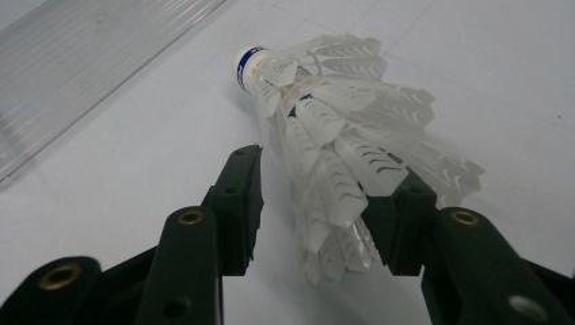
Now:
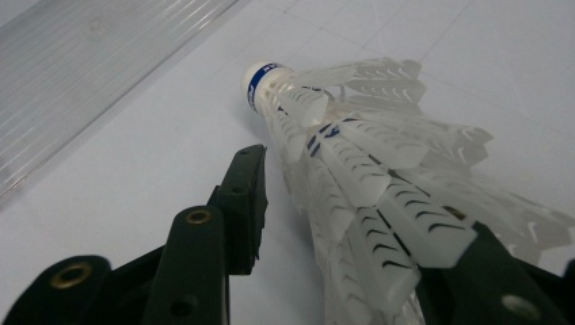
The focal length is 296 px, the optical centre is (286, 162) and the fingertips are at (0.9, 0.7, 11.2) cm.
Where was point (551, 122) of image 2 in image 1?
[501, 97]
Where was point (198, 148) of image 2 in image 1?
[194, 124]
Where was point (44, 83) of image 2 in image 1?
[54, 70]
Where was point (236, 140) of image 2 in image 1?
[228, 117]
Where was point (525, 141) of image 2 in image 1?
[478, 112]
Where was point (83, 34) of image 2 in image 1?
[90, 27]
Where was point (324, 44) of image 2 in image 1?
[308, 32]
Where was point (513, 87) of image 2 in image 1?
[471, 68]
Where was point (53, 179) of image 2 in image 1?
[63, 153]
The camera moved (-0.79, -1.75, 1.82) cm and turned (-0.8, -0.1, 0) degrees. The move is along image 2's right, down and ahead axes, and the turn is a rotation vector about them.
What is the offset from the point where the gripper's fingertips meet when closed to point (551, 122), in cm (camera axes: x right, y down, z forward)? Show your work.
In image 1: (501, 97)
Lens distortion: small
Corrected for the turn = (501, 97) rotated by (0.8, 0.1, 0) degrees = (502, 93)
Disparity in x = 502 - 551 = -49 px
Pixels from centre = 502 - 286 = 216 px
Depth = (focal length * move right - pixels from centre * move ahead) / disparity = (296 * (-0.79) - 216 * 1.82) / (-49) = (-233.84 - 393.12) / (-49) = -626.96 / (-49) = 12.8 cm
Right of the camera = (x - centre x) * depth / focal length = (551 - 286) * 12.8 / 296 = 11.5 cm
Down from the camera = (y - centre y) * depth / focal length = (122 - 162) * 12.8 / 296 = -1.7 cm
From the fingertips = (right, down, depth) - fingertips = (11.5, -1.7, 12.8) - (0.9, 0.7, 11.2) = (10.6, -2.4, 1.6) cm
If I closed now, would that point be between the fingertips? no
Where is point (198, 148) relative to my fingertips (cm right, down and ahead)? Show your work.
In image 1: (194, 124)
Lens distortion: small
Corrected for the turn = (194, 124) rotated by (0.8, 0.1, 0) degrees = (194, 120)
Disparity in y = 120 - 148 = -28 px
Pixels from centre = 120 - 162 = -42 px
Depth = (focal length * move down - pixels from centre * move ahead) / disparity = (296 * (-1.75) - (-42) * 1.82) / (-28) = (-518 - (-76.44)) / (-28) = -441.56 / (-28) = 15.8 cm
Right of the camera = (x - centre x) * depth / focal length = (198 - 286) * 15.8 / 296 = -4.7 cm
Down from the camera = (y - centre y) * depth / focal length = (148 - 162) * 15.8 / 296 = -0.7 cm
From the fingertips = (right, down, depth) - fingertips = (-4.7, -0.7, 15.8) - (0.9, 0.7, 11.2) = (-5.6, -1.4, 4.6) cm
If I closed now, would that point be between the fingertips? no
